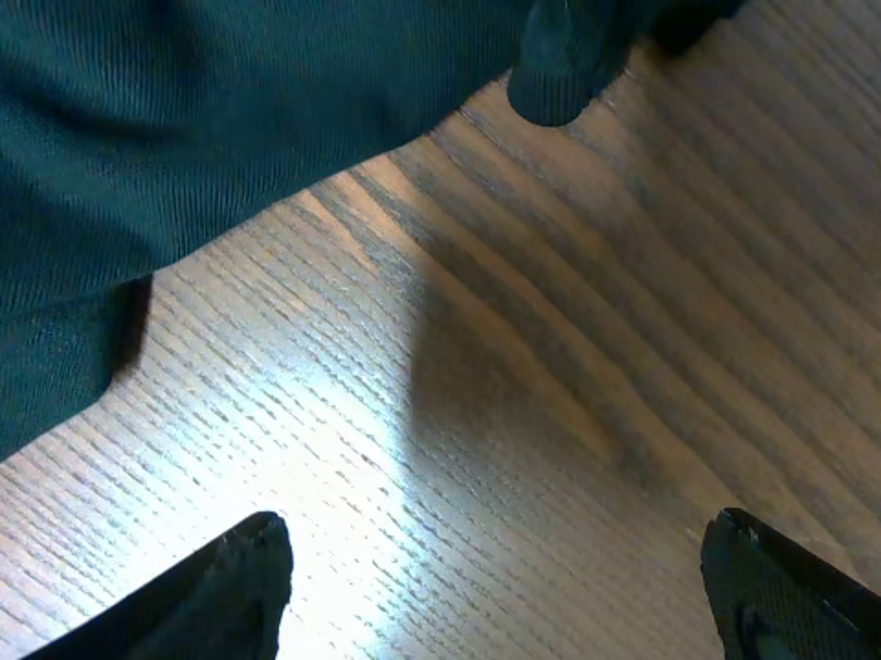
What translation, sideways and vertical only, points the jaws at the dark garment at (122, 120), in millimeters? Reply in plain English. Answer: The alignment correction needed for the dark garment at (122, 120) in the gripper's own frame is 75 millimeters left and 58 millimeters up.
Give the along-axis distance from the fingertip plane to the dark garment at (122, 120). Report lengths in millimeters. Reply in plain English. Answer: For the fingertips to be even with the dark garment at (122, 120), the arm must advance 55 millimeters.
